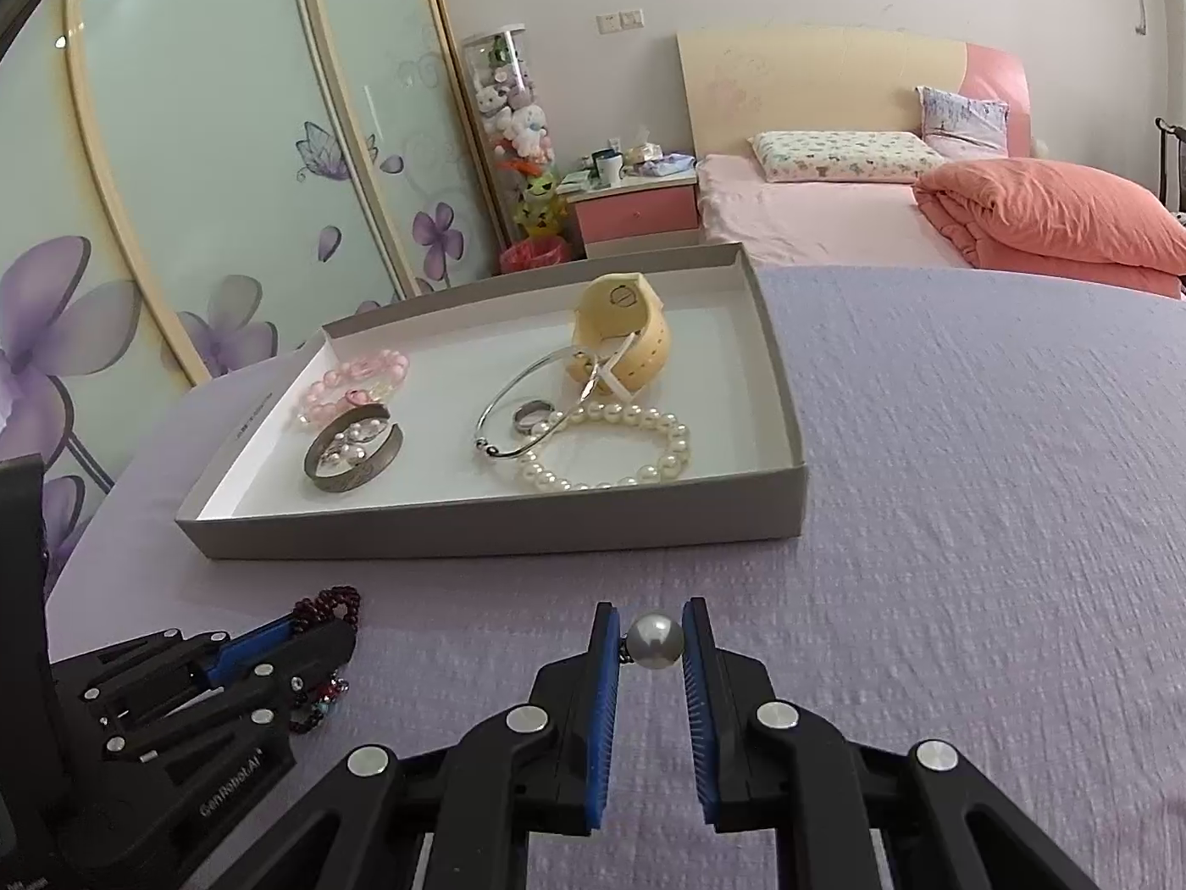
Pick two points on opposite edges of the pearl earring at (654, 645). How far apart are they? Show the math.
True span ≈ 1.4 cm
Edge pixels: (654, 612), (654, 670)
Span in the image = 670 − 612 = 58 px
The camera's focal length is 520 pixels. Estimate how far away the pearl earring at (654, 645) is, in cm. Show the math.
Distance = focal length × true span / span in the image = 520 × 1.4 / 58 = 12.6 cm
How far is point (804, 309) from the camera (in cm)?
29.6
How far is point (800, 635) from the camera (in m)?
0.158
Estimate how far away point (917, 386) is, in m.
0.233
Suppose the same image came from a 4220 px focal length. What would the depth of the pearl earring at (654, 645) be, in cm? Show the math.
Distance = focal length × true span / span in the image = 4220 × 1.4 / 58 = 101.9 cm
